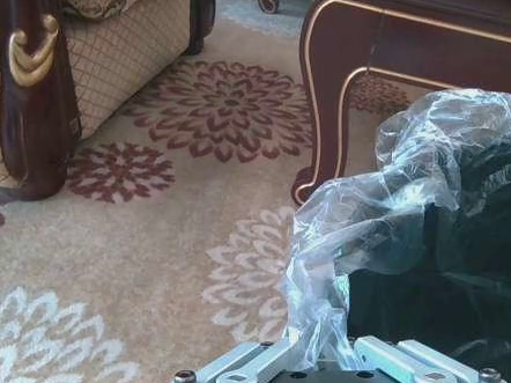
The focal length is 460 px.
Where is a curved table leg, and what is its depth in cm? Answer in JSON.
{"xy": [327, 71], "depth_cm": 76.1}
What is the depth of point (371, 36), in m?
0.712
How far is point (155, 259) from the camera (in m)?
0.772
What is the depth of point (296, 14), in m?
1.969
